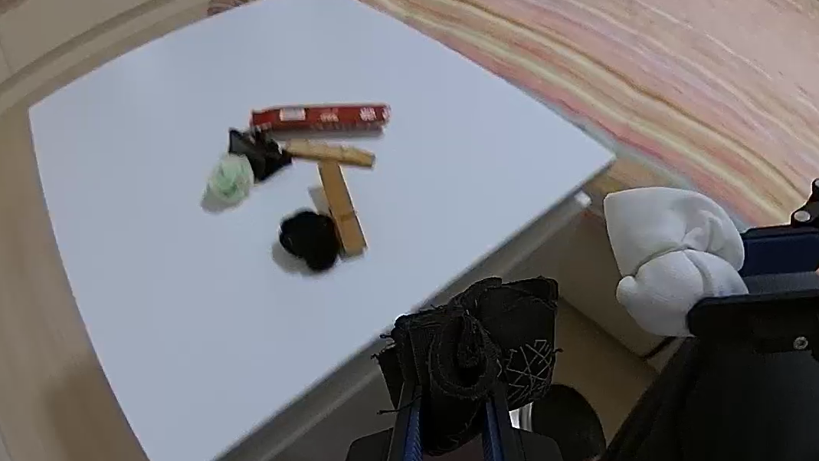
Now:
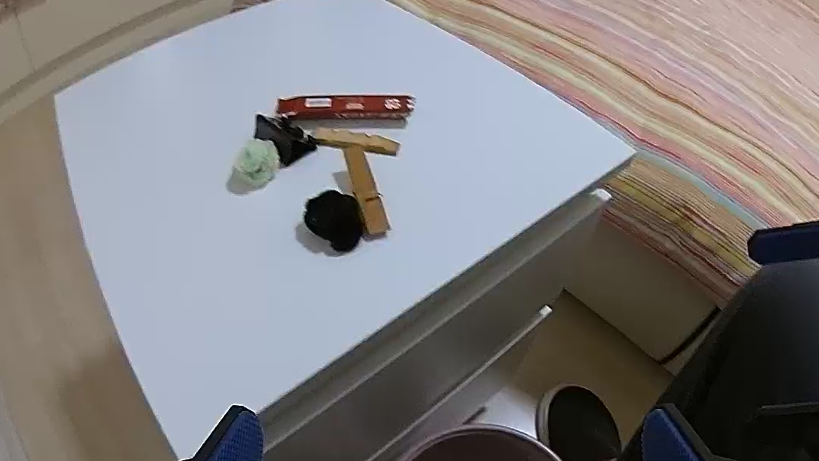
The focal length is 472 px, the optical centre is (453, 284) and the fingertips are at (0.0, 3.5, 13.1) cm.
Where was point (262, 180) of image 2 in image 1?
[236, 197]
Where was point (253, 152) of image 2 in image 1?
[227, 169]
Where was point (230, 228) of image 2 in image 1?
[205, 249]
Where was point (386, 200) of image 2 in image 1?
[362, 217]
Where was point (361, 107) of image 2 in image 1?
[335, 118]
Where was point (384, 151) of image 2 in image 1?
[359, 164]
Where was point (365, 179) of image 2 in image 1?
[340, 194]
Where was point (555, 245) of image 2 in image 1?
[537, 254]
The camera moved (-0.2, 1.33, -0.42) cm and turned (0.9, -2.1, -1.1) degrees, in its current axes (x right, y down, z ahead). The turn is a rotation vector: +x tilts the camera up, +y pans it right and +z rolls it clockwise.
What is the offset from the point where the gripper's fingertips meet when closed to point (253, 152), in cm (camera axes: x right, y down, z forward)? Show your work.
Match in image 1: (227, 169)
Lens distortion: large, but it has little effect on this depth
Corrected for the turn = (227, 169) rotated by (-0.9, 2.1, 1.1) degrees = (251, 175)
Parallax in y = 175 − 152 = 23 px
Pixels from centre = 175 − 284 = -109 px
Depth = (focal length × move down − pixels from centre × move ahead) / parallax = (472 × 1.33 − (-109) × (-0.42)) / 23 = (627.76 − 45.78) / 23 = 581.98 / 23 = 25.3 cm
Right of the camera ≈ -11.8 cm
Down from the camera ≈ -7.8 cm
Offset = (right, down, depth) − fingertips = (-11.8, -7.8, 25.3) − (0.0, 3.5, 13.1) = (-11.8, -11.3, 12.2) cm
Between the fingers? no
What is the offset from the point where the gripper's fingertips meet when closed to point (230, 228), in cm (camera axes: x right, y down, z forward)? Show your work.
Match in image 1: (205, 249)
Lens distortion: large, but it has little effect on this depth
Corrected for the turn = (205, 249) rotated by (-0.9, 2.1, 1.1) degrees = (228, 253)
Parallax in y = 253 − 228 = 25 px
Pixels from centre = 253 − 284 = -31 px
Depth = (focal length × move down − pixels from centre × move ahead) / parallax = (472 × 1.33 − (-31) × (-0.42)) / 25 = (627.76 − 13.02) / 25 = 614.74 / 25 = 24.6 cm
Right of the camera ≈ -12.7 cm
Down from the camera ≈ -3.2 cm
Offset = (right, down, depth) − fingertips = (-12.7, -3.2, 24.6) − (0.0, 3.5, 13.1) = (-12.7, -6.7, 11.5) cm
Between the fingers? no
